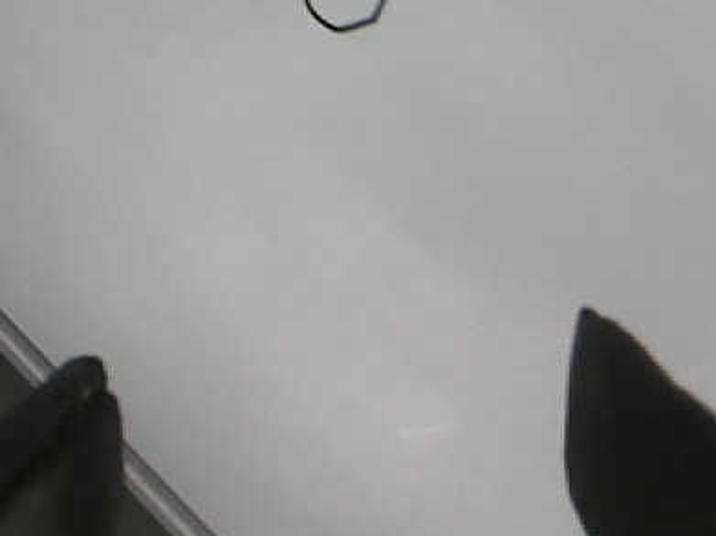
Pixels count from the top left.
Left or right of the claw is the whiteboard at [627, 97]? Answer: Right
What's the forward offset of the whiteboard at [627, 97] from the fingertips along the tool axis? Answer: 0.198 m
